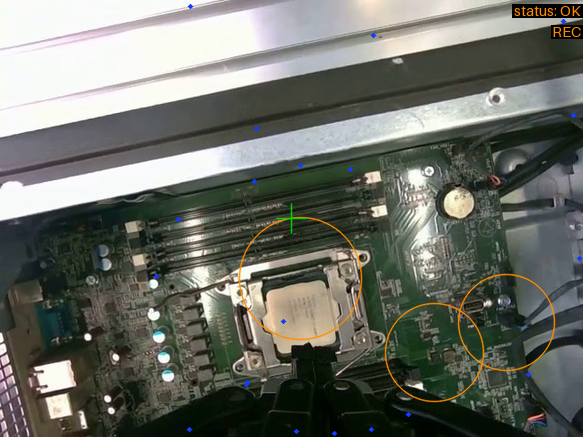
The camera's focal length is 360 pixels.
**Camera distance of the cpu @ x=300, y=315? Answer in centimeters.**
23.3

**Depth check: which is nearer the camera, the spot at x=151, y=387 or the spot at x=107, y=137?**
spot at x=107, y=137

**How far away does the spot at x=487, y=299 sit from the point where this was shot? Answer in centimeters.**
23.2

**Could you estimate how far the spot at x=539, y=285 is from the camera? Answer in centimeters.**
25.7

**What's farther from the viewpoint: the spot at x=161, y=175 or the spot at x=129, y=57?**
spot at x=129, y=57

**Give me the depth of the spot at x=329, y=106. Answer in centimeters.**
8.5

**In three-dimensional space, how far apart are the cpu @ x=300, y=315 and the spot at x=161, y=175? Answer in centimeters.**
16.7

